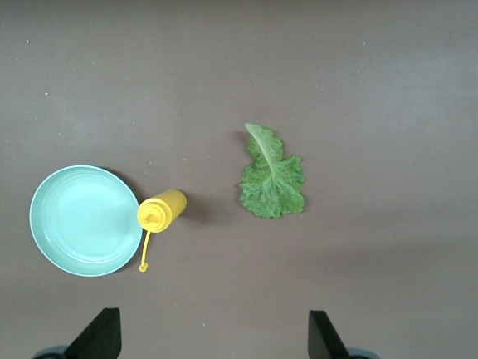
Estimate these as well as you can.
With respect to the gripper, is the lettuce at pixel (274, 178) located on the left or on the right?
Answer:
right
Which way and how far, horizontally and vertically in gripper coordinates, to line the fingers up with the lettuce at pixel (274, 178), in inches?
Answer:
2.9in to the right, 2.1in up
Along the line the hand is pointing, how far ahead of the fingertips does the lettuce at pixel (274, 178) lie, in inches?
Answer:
15.2in
